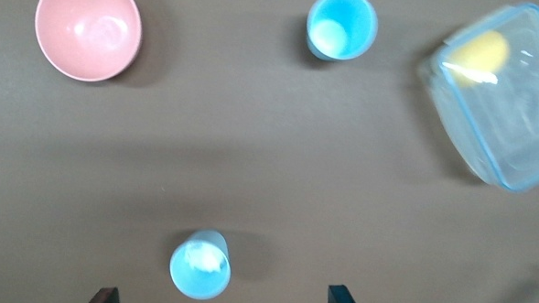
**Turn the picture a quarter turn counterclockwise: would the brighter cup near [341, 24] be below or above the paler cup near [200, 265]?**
above

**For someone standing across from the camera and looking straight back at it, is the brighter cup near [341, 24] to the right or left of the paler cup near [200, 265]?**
left

